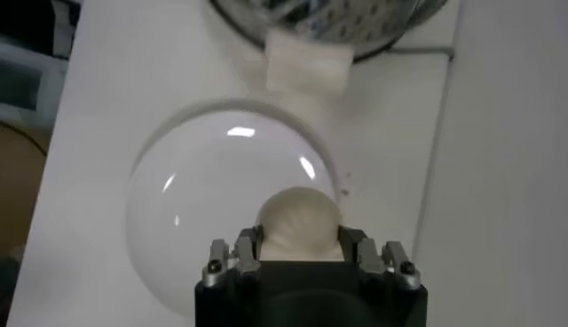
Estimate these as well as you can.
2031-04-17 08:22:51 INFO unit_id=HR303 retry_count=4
Depth to point (477, 285), please. Answer in cm. A rough figure will do. Answer: 40 centimeters
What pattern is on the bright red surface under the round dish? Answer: The surface under the dish is white, not bright red, and it looks plain.
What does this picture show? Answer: A dark gripper with a pale rounded object at its jaws is above a shiny white round dish on a white surface, with a metallic item with holes at the top.
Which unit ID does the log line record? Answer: The log line records the unit ID HR303.
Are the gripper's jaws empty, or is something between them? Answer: Something is between them
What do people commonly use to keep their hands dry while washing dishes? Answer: Rubber gloves
